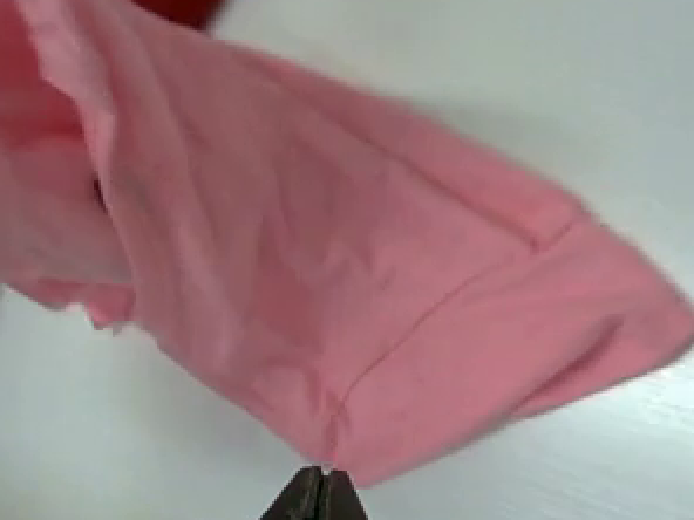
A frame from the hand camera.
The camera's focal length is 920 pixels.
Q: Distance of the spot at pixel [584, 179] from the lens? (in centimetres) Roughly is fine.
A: The spot at pixel [584, 179] appears at a camera distance of 47 cm.
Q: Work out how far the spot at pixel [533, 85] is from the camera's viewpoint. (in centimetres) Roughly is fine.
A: Along the camera's viewing axis, the spot at pixel [533, 85] is 50 cm out.
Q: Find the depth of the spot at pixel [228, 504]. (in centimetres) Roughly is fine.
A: The estimated depth of the spot at pixel [228, 504] from the camera is 57 cm.
